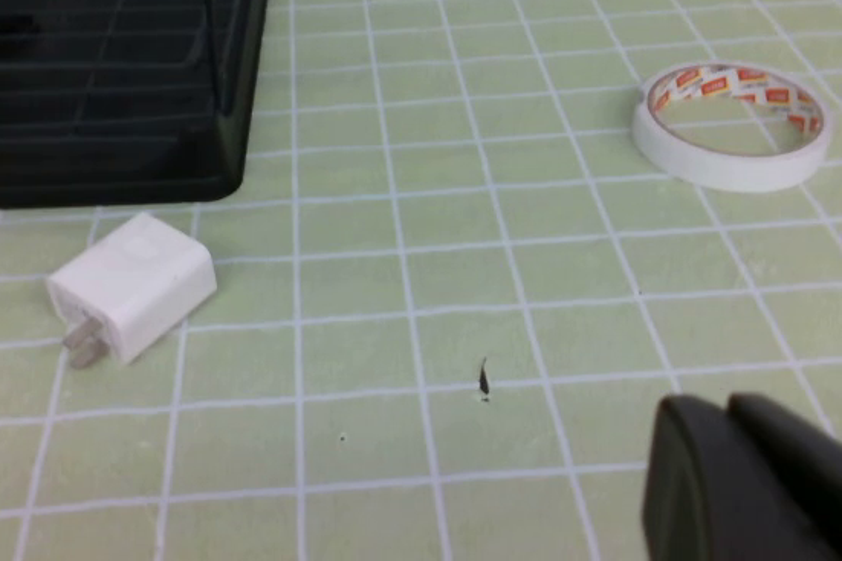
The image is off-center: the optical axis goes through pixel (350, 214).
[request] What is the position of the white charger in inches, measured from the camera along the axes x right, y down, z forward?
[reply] [-3.4, 1.0, 15.7]
